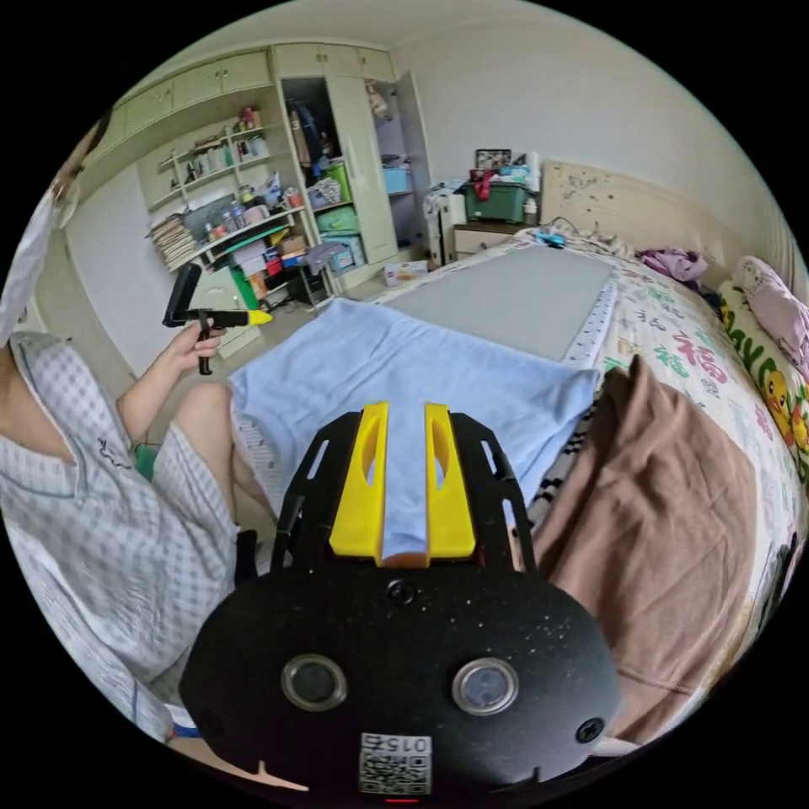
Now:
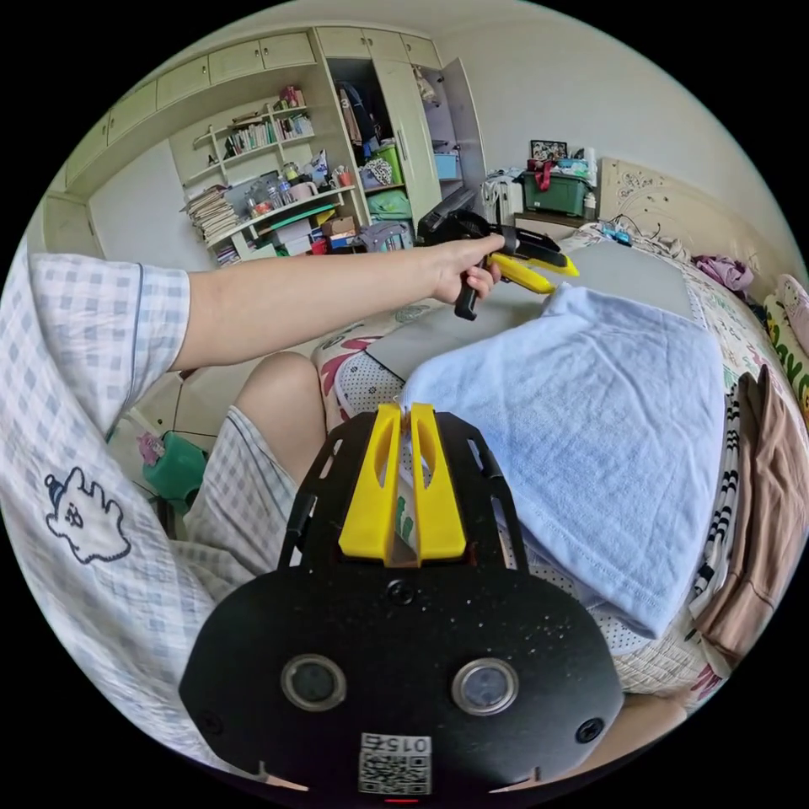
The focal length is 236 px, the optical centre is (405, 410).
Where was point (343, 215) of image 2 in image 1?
[295, 234]
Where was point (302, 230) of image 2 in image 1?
[257, 250]
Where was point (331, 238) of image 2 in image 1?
[283, 257]
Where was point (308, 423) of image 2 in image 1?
[220, 434]
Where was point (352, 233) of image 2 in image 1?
[302, 253]
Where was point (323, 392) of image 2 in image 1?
[229, 412]
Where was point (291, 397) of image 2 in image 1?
[208, 417]
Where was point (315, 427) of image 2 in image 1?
[225, 437]
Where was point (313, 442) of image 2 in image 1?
[224, 447]
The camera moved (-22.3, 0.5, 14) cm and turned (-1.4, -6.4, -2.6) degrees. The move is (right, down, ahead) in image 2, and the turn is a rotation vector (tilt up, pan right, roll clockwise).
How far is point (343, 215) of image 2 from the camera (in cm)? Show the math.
Match in image 1: (295, 234)
Lens distortion: too large to triangulate
Depth ≈ 178.2 cm
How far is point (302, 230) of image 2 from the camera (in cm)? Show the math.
Match in image 1: (257, 250)
Lens distortion: too large to triangulate
Depth ≈ 172.4 cm
